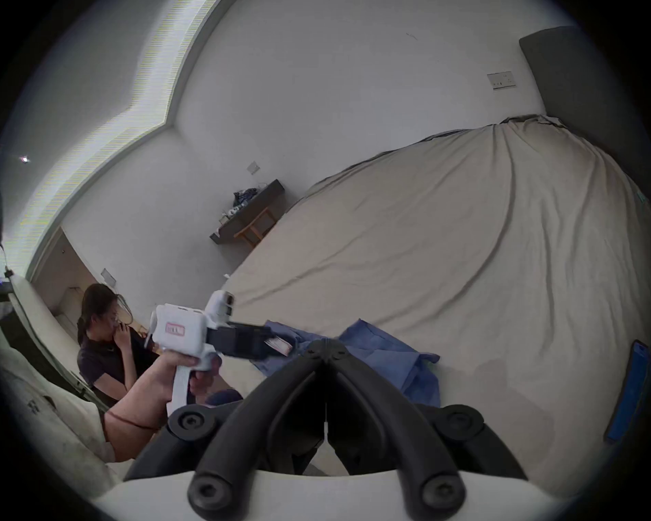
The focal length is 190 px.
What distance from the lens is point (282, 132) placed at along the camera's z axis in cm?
136.5

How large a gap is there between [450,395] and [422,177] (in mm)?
715

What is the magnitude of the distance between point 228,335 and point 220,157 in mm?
2315

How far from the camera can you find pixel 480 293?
255mm

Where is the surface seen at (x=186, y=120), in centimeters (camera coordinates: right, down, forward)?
(-164.9, -166.7, 151.3)

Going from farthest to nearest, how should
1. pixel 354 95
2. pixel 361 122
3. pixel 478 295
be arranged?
1. pixel 361 122
2. pixel 354 95
3. pixel 478 295

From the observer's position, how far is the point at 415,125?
944 millimetres

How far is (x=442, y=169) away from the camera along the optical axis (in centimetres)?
60.7

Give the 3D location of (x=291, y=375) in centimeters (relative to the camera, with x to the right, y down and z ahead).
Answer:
(-1.4, 4.9, 7.2)

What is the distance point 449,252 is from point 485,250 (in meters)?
0.078

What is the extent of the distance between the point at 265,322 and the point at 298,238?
0.462m

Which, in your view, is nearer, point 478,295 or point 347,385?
point 347,385

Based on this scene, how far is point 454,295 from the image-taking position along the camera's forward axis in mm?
286

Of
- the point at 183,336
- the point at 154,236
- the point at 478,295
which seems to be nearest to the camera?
the point at 183,336

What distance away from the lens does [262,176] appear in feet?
5.978

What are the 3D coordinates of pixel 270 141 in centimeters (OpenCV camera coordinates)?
(-48.9, -105.3, 147.0)

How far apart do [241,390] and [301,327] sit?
23.6cm

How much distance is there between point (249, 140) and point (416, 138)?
145.4 cm

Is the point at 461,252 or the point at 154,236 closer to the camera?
the point at 461,252

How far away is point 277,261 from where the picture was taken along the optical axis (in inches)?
33.79

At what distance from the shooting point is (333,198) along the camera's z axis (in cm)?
105.4

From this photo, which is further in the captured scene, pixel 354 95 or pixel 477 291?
pixel 354 95

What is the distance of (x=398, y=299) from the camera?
35.6 centimetres
